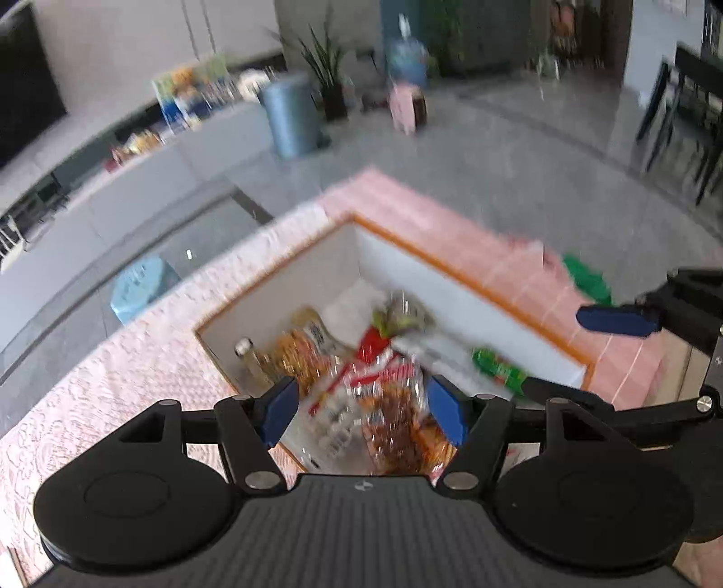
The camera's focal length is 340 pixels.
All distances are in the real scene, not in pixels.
distance from the point at (318, 77) to the point at (464, 73) is roughly 1301 mm
Measured from the camera, the point at (104, 130) is 1117 mm away.
Between the point at (157, 207) and the point at (476, 483), the one that comes first in depth is the point at (476, 483).
Between the point at (464, 73) and the point at (443, 331), the one that lies farther from the camera is the point at (464, 73).
